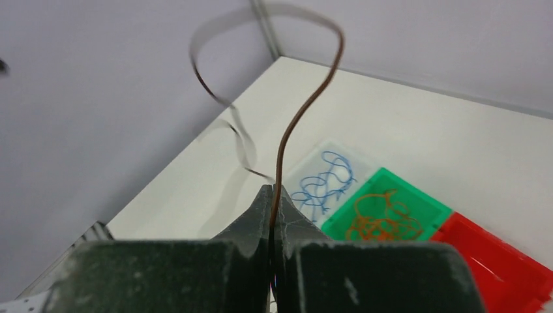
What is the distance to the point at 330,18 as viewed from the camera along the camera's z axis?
0.69 m

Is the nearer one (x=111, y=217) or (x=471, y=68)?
(x=471, y=68)

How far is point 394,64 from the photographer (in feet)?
2.18

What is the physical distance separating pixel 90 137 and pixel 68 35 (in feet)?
0.72

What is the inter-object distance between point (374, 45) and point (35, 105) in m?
0.74

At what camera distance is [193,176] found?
0.71 metres

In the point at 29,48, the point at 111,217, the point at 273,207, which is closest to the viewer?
the point at 273,207

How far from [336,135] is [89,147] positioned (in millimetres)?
575

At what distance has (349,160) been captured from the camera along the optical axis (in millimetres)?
561

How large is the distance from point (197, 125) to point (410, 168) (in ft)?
1.93

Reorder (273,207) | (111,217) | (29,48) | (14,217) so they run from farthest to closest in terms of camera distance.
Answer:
(111,217) > (14,217) > (29,48) > (273,207)

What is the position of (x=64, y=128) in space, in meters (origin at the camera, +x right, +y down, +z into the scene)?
(-0.459, -0.063, 0.608)

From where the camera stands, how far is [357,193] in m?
0.45

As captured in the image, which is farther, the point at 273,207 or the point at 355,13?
the point at 355,13

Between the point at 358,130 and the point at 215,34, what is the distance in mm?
468

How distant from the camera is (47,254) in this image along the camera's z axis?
0.68 meters

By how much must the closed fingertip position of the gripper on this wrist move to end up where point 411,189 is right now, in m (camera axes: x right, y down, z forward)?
(0.207, 0.031, 0.273)

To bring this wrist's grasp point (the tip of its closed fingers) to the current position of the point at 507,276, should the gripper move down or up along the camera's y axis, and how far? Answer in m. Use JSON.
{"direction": "down", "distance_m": 0.139}

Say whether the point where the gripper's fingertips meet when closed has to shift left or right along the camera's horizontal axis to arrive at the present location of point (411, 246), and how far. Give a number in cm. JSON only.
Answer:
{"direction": "right", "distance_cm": 1.8}

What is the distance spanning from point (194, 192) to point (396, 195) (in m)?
0.45

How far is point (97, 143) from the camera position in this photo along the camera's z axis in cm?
66.6

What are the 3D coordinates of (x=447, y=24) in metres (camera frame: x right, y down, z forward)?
(0.322, -0.248, 0.521)

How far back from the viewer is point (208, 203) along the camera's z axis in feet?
2.11

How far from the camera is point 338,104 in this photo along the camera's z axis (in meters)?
0.70

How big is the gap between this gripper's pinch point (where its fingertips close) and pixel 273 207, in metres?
0.04

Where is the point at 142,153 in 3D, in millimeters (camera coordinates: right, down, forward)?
(-355, -11, 753)

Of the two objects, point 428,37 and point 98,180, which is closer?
point 428,37
